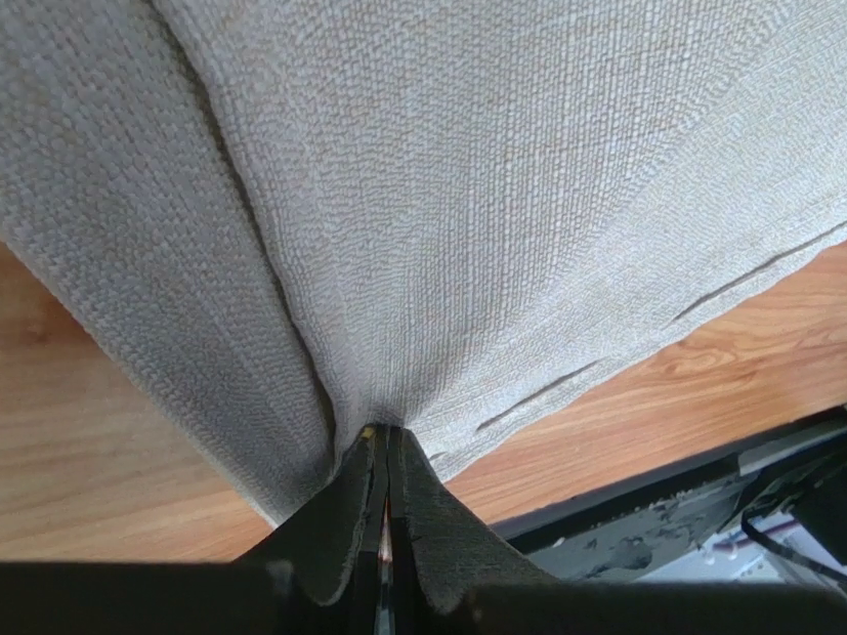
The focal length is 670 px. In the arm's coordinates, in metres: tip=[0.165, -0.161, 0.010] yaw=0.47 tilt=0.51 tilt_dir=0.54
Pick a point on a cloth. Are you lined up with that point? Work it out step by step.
Cloth: at (378, 202)
Going straight down, the gripper lands at: (373, 422)
Error right in the picture: about 0.000 m
Error up in the picture: about 0.062 m
Picture right, in the arm's axes = (cos(yaw), sin(yaw)) = (cos(0.47), sin(0.47)) = (0.892, 0.453)
Picture up, in the arm's axes = (-sin(yaw), cos(yaw)) = (-0.453, 0.892)
Move = error right * picture right + error up * picture up = 0.000 * (0.892, 0.453) + 0.062 * (-0.453, 0.892) = (-0.028, 0.055) m
New position = tip + move = (0.165, -0.161) + (-0.028, 0.055) = (0.137, -0.106) m
Length of the move = sqrt((-0.028)^2 + 0.055^2) = 0.062 m
Lined up (within 0.02 m)? 0.062 >= 0.02, so no
